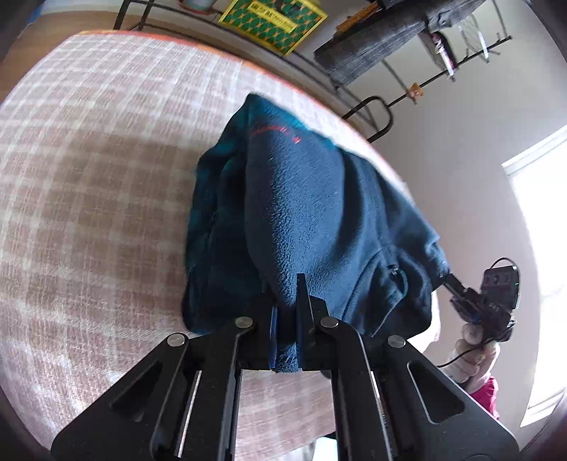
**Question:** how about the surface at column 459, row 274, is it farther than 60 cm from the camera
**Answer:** yes

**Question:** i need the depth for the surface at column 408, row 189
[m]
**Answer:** around 1.324 m

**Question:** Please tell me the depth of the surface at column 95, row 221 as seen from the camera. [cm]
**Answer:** around 14.0 cm

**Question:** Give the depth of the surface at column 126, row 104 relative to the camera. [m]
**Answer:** around 0.185 m

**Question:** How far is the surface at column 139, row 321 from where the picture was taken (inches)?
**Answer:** around 5.3 in

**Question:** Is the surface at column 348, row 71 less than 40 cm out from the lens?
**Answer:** no

